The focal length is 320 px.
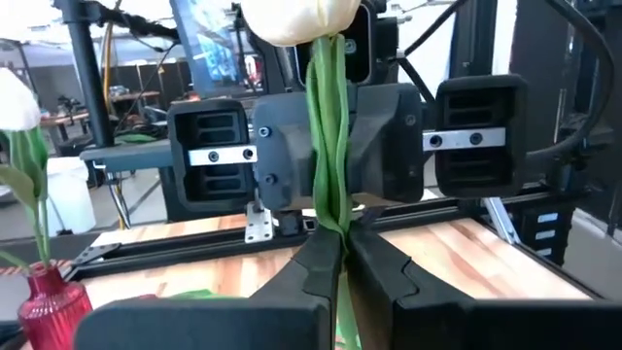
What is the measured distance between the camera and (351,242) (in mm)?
89

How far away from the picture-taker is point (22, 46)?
4031mm

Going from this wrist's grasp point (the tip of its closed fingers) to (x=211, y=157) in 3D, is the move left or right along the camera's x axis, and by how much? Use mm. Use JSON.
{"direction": "left", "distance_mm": 66}

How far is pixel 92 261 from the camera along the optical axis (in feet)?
1.79

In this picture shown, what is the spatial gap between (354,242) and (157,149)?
0.87 meters

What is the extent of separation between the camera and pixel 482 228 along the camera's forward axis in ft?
1.92

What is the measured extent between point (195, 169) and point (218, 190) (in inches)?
0.68

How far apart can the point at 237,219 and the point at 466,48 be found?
0.56 m

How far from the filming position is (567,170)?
2.162 ft

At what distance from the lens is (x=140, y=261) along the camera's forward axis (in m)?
0.54

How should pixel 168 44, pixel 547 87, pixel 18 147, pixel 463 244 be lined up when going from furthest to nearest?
pixel 547 87 > pixel 168 44 > pixel 463 244 > pixel 18 147

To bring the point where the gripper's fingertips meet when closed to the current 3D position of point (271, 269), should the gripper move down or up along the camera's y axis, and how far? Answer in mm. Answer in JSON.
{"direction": "down", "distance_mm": 131}

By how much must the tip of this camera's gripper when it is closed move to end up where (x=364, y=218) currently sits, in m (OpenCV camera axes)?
(0.086, 0.057, 0.487)

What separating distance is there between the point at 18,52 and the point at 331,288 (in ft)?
18.83

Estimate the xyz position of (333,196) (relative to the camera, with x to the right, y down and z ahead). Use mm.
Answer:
(7, 6, 106)

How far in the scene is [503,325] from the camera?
3.5 centimetres

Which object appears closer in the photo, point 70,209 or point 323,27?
point 323,27

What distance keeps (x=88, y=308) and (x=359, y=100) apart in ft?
1.32

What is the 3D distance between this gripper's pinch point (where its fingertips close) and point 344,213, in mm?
11

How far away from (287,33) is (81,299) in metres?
0.41

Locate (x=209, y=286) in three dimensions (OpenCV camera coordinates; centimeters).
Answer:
(-16.2, 16.7, 48.5)

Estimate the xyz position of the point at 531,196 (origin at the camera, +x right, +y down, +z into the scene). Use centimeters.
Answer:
(45.9, 4.0, 65.8)

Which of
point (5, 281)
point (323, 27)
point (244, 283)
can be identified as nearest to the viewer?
point (323, 27)

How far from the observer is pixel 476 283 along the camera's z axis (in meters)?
0.44

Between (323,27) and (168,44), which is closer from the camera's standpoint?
(323,27)

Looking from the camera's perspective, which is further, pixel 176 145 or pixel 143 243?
pixel 143 243

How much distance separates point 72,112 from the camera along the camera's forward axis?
432.8 centimetres
